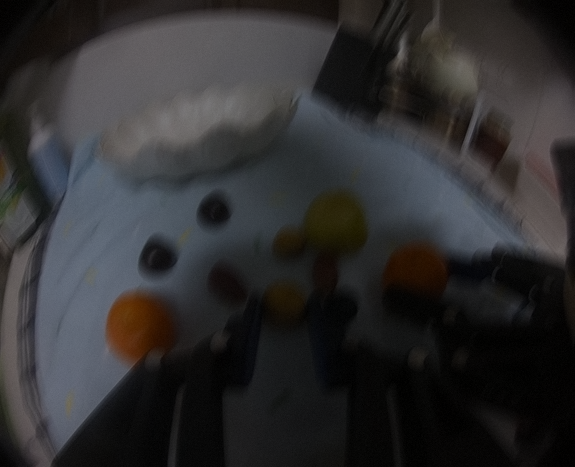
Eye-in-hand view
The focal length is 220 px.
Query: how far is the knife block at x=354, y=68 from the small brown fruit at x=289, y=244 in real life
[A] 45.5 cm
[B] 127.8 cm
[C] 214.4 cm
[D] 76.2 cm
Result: [A]
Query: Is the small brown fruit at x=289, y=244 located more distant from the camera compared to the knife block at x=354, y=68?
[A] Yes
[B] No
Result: [B]
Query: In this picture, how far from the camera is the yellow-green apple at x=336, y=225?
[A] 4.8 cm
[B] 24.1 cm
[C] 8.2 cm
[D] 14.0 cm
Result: [D]
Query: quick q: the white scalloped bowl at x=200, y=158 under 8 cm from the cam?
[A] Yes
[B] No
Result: [B]
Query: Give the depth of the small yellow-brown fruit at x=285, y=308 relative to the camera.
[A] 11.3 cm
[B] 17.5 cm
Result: [A]
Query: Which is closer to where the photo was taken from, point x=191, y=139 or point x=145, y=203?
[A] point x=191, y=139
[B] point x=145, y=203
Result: [B]
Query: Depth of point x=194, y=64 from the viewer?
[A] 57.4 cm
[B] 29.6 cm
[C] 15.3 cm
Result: [B]
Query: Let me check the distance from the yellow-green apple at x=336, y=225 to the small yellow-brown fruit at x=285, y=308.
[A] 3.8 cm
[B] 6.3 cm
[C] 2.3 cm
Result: [B]
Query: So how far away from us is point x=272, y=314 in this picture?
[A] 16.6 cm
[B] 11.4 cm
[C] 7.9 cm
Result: [B]
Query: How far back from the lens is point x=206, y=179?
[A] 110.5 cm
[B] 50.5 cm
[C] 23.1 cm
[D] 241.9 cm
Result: [C]
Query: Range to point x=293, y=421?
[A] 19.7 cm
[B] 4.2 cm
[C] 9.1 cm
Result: [C]
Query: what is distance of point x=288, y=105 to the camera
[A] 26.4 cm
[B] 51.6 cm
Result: [A]
